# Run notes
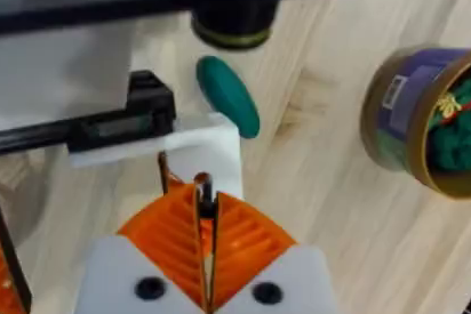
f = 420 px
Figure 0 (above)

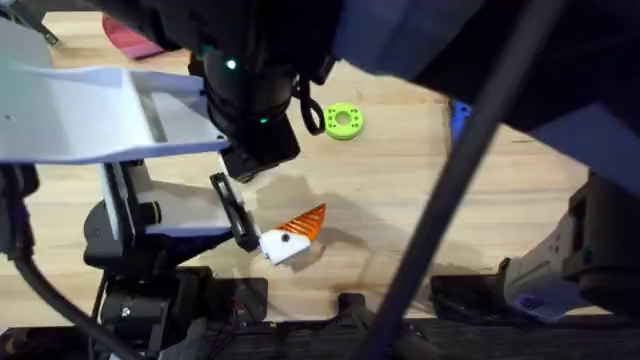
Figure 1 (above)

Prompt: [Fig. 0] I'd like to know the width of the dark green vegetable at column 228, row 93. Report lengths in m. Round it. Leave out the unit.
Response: 0.03

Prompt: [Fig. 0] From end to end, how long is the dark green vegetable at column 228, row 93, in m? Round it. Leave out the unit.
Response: 0.09

